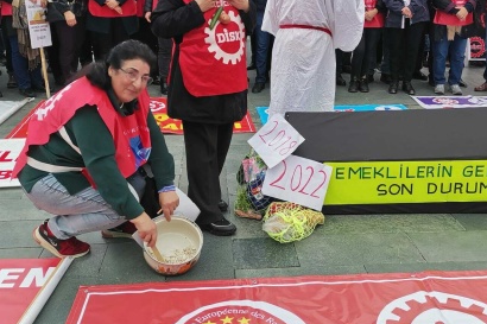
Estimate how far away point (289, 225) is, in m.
3.13
